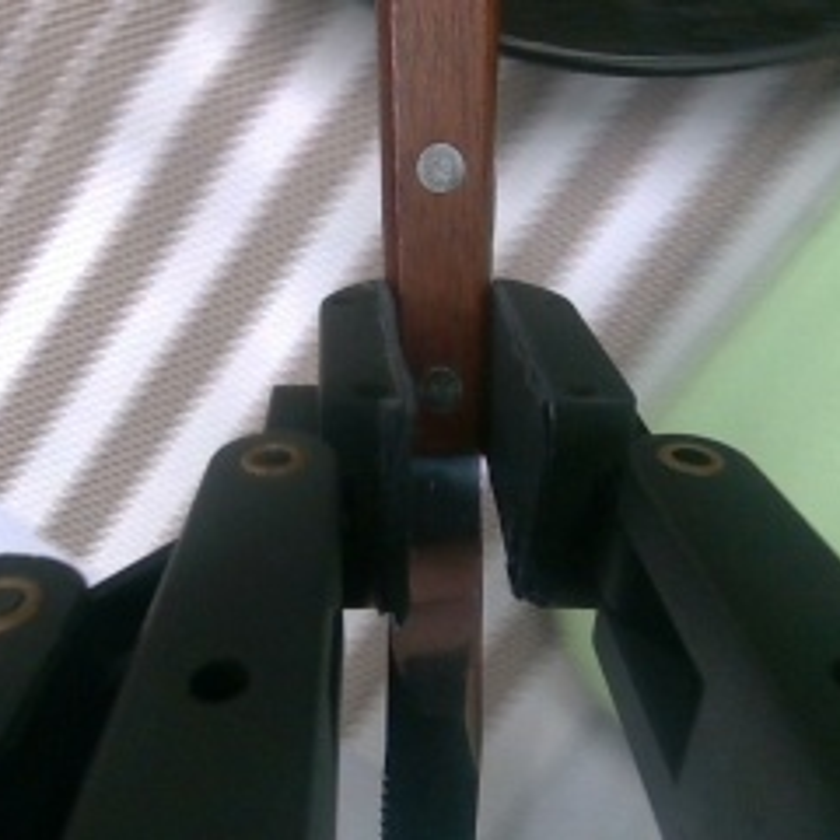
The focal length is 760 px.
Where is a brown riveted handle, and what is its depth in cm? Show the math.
Location: (435, 33)
Opposite edges: (386, 227), (491, 227)
Apparent span = 491 - 386 = 105 px
True span ≈ 1.3 cm
Depth = focal length × true span / apparent span = 760 × 1.3 / 105 = 9.4 cm
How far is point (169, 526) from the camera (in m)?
0.159
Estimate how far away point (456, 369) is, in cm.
10.0
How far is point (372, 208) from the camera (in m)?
0.151
